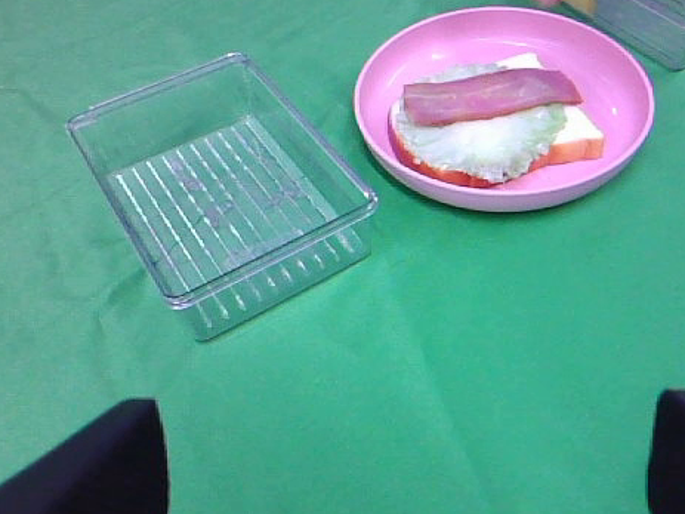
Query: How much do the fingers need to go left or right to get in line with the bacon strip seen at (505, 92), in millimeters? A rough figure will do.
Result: 76 mm to the right
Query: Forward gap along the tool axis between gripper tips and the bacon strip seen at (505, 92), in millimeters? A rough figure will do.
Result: ~420 mm
